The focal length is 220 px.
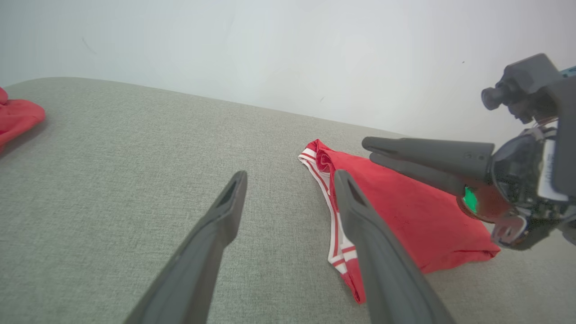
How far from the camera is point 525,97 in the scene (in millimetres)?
150

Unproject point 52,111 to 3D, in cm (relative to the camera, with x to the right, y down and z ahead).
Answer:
(-31.6, -8.0, 27.3)

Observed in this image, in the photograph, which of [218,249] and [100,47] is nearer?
[218,249]

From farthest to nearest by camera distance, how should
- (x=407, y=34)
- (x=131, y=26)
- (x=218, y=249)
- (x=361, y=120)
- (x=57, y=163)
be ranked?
(x=361, y=120)
(x=407, y=34)
(x=131, y=26)
(x=57, y=163)
(x=218, y=249)

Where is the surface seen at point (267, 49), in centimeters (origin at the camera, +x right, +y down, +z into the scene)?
(-5.0, -30.1, 53.1)

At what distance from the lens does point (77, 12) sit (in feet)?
1.444

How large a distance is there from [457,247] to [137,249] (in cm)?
30.7

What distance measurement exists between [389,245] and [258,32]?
1.884 feet

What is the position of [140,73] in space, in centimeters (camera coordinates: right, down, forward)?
(-36.7, -24.5, 52.7)

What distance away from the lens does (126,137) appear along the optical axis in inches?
10.30

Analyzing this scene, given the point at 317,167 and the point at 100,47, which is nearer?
the point at 317,167

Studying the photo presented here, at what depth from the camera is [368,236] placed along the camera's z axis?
0.072 m

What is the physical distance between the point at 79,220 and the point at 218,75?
0.476 meters

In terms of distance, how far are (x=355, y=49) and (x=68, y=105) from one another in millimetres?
595

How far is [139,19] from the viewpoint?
0.465 meters

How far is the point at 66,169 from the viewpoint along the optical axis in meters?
0.207

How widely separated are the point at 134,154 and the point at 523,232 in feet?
1.133

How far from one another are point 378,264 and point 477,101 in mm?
884

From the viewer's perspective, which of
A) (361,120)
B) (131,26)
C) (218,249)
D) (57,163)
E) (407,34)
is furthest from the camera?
(361,120)

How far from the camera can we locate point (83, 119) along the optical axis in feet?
0.900

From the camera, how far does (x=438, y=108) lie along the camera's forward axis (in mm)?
678

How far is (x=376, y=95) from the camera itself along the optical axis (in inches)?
24.93

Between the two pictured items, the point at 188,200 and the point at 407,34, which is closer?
the point at 188,200
